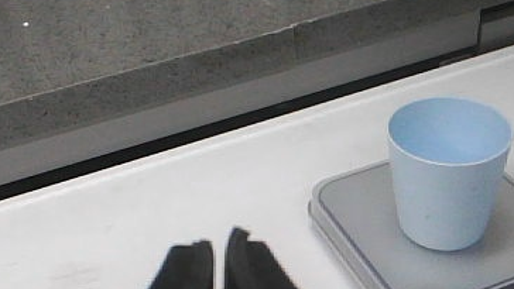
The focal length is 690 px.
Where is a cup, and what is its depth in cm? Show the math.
Pixel: (449, 144)
Edge pixels: (450, 97), (450, 250)
Size in pixels = 250 - 97 = 153 px
Physical size ≈ 10.1 cm
Distance = focal length * physical size / size in pixels = 690 * 10.1 / 153 = 45.5 cm
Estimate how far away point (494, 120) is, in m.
0.442
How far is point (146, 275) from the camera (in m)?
0.530
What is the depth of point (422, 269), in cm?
45.4
